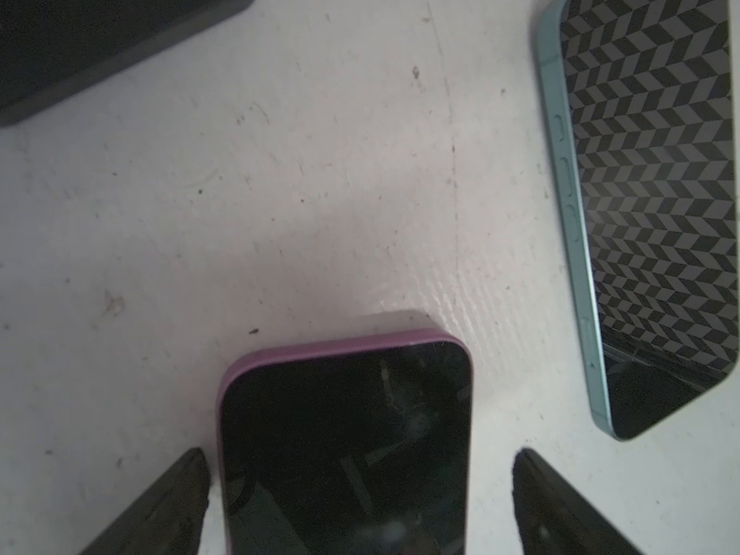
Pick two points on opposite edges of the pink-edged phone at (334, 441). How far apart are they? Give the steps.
True size ≈ 7.2 cm
Opposite edges: (217, 441), (470, 441)
Size in pixels = 470 - 217 = 253 px
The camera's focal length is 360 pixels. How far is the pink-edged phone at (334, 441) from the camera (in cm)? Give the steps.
Depth = focal length × true size / size in pixels = 360 × 7.2 / 253 = 10.2 cm
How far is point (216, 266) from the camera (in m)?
0.092
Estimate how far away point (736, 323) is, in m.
0.143
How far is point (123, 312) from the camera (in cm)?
8.7
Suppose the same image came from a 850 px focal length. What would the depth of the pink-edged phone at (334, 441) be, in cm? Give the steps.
Depth = focal length × true size / size in pixels = 850 × 7.2 / 253 = 24.2 cm
